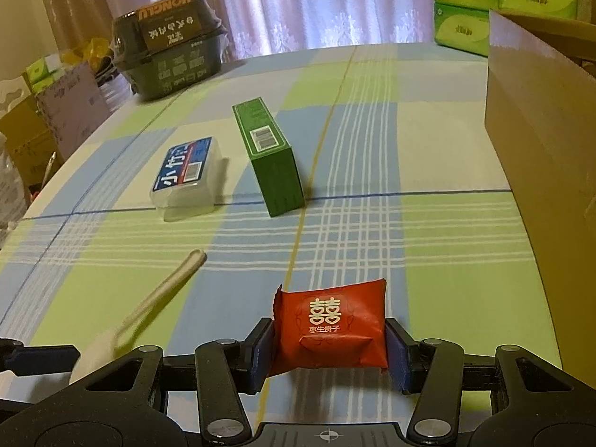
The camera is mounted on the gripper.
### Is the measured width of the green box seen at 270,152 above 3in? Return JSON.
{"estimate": false}

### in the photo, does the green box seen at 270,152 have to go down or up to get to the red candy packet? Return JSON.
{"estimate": "down"}

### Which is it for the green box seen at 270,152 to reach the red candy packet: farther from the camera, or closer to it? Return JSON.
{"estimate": "closer"}

